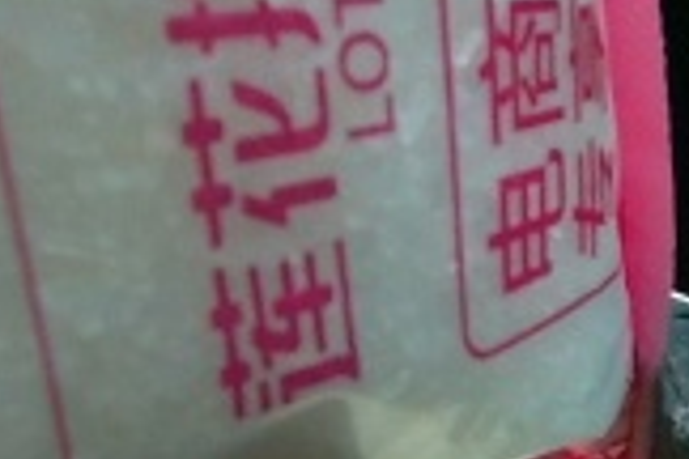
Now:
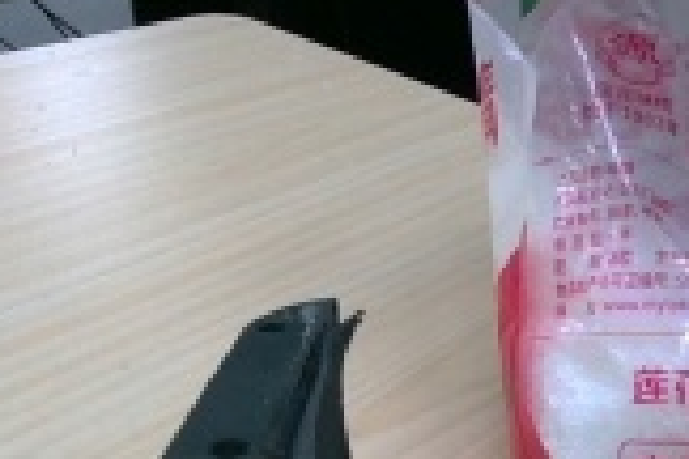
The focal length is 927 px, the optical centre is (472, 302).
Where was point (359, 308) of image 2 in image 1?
hidden
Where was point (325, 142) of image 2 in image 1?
hidden
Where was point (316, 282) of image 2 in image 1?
hidden
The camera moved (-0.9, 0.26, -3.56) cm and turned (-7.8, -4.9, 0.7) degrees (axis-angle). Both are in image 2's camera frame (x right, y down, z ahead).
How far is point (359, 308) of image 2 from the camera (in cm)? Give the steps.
Match in image 1: hidden, so can't triangulate
Depth by eye ≈ 31.2 cm
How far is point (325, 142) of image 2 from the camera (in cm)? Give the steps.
Match in image 1: hidden, so can't triangulate
Depth by eye ≈ 42.3 cm
